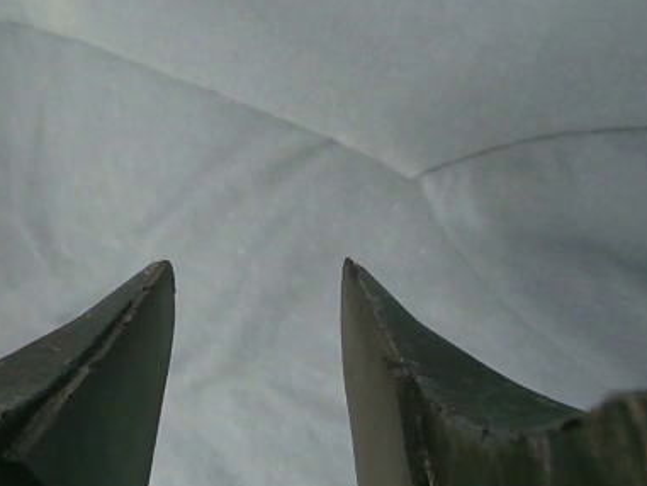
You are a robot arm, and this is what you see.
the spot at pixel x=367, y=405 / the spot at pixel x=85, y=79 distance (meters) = 0.224
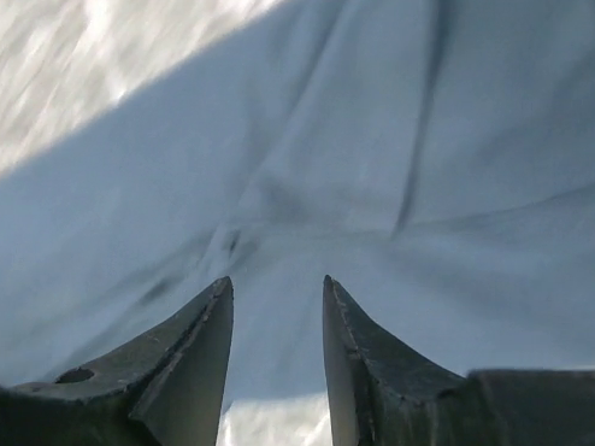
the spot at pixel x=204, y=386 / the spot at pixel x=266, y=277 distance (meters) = 0.188
